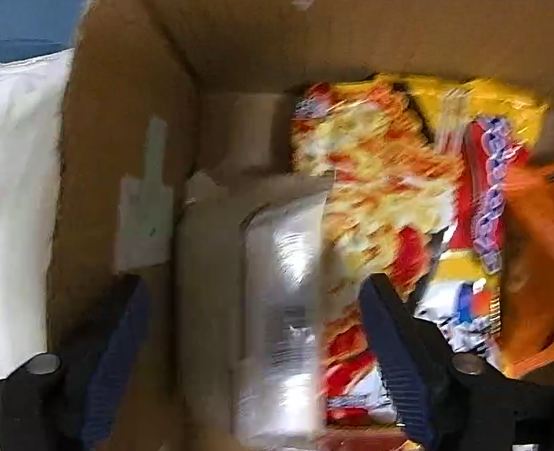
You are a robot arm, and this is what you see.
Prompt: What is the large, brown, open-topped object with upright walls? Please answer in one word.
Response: Box

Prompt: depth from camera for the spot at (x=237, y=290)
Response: 138 millimeters

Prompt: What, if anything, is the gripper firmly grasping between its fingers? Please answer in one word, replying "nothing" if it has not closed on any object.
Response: Nothing

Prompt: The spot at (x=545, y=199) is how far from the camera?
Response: 159 millimeters

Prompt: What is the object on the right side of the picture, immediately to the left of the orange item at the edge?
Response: It is a colourful, mostly yellow and red package with a picture of food on it.

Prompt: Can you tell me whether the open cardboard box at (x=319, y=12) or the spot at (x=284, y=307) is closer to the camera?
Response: The open cardboard box

